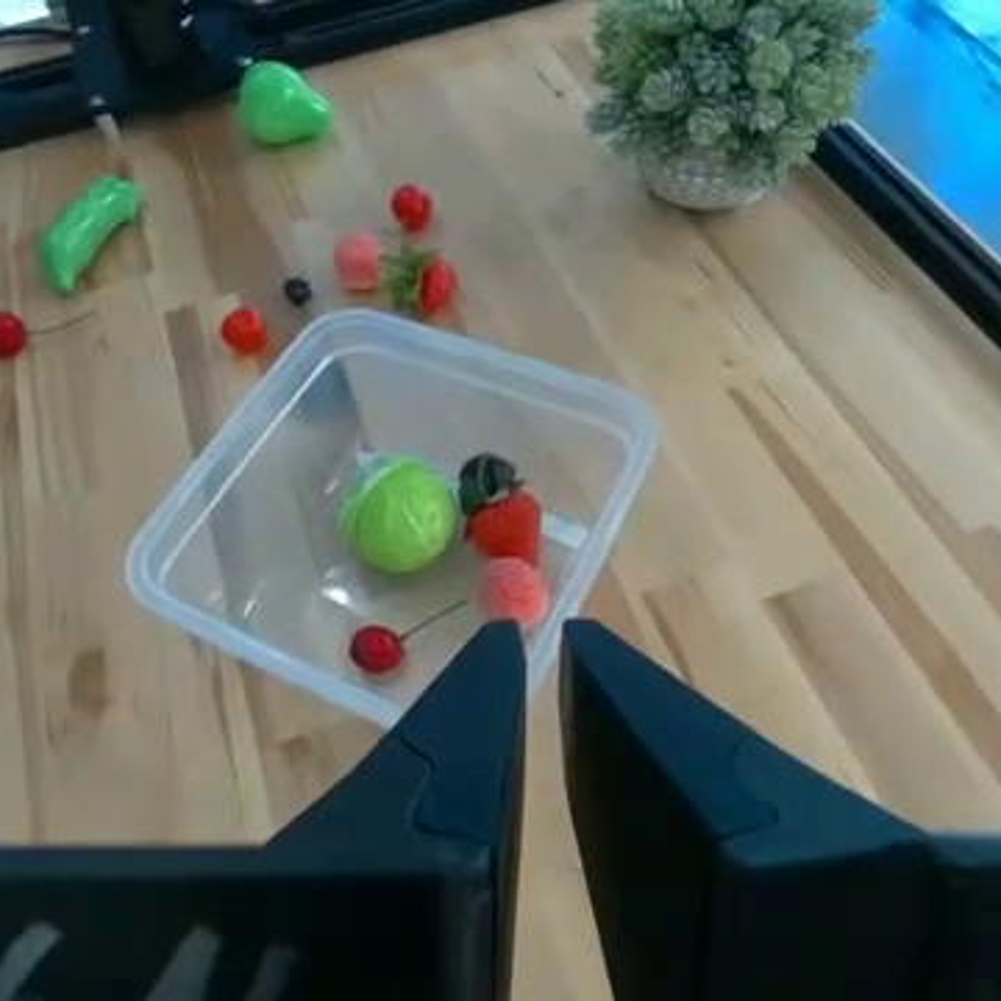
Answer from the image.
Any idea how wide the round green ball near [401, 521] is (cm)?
5.1 centimeters
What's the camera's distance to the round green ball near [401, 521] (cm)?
38.8 centimeters
